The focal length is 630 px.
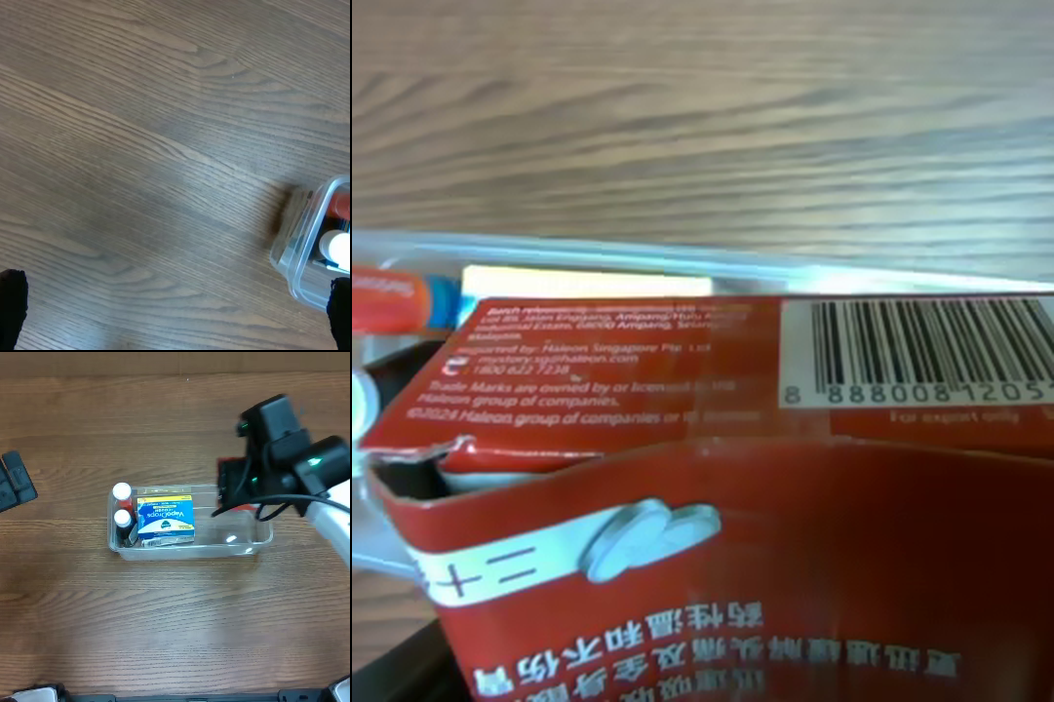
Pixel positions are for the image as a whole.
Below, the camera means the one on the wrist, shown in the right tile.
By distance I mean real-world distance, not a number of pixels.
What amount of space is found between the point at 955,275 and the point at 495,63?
271mm

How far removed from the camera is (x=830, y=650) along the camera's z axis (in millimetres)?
60

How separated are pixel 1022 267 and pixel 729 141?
0.503 ft

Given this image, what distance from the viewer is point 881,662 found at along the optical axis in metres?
0.060

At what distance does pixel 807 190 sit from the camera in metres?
0.303

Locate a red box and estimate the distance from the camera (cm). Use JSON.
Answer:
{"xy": [790, 509], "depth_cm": 5.3}

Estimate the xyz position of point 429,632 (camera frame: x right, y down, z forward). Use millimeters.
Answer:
(-28, 29, 69)

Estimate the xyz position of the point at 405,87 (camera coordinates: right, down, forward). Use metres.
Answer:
(-0.167, -0.150, 0.379)

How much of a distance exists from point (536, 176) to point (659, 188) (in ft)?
0.234

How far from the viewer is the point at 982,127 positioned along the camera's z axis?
275 millimetres

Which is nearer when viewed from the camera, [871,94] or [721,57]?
[871,94]

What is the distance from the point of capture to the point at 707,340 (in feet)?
0.223

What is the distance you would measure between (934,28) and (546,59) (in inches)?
7.94

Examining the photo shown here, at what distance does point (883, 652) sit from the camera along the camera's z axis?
0.060 m

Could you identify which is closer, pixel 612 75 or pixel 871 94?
pixel 871 94

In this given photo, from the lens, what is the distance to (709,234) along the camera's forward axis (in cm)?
32.0

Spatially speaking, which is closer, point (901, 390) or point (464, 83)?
point (901, 390)

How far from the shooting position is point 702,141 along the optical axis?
12.62 inches
